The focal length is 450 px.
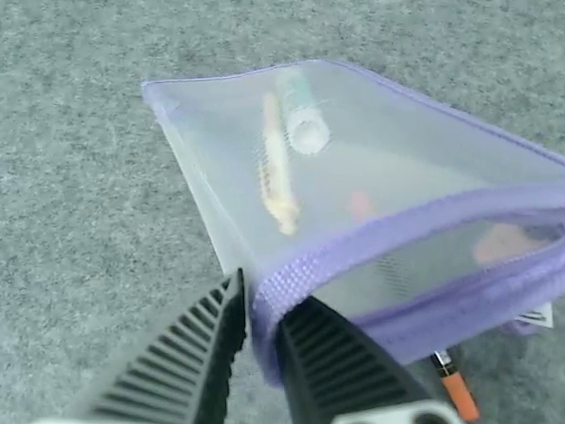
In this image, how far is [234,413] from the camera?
0.810 ft

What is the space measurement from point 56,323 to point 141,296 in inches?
1.97

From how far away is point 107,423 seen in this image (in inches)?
2.95

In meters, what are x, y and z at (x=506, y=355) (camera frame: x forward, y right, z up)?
(0.254, 0.126, -0.080)

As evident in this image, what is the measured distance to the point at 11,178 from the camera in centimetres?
28.0

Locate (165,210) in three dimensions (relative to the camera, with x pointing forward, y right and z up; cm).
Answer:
(27.5, -7.1, 0.1)

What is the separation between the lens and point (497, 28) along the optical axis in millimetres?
305

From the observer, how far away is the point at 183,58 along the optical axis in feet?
0.99

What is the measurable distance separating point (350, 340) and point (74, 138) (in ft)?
0.83

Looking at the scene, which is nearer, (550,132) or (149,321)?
(149,321)

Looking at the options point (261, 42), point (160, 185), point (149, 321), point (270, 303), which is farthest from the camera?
point (261, 42)

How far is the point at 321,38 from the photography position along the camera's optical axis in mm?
304

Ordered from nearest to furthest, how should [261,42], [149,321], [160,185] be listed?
[149,321], [160,185], [261,42]

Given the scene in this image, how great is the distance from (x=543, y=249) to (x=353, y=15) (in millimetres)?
233

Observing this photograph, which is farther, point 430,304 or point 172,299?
point 172,299

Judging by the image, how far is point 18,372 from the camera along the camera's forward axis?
0.829 feet

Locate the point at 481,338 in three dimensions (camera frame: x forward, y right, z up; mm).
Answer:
(257, 113, -72)

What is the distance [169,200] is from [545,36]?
271 mm

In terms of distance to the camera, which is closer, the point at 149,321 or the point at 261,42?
the point at 149,321

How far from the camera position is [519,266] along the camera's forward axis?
0.12 m

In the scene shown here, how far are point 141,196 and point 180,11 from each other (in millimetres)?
133

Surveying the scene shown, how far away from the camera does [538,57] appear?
0.30 meters
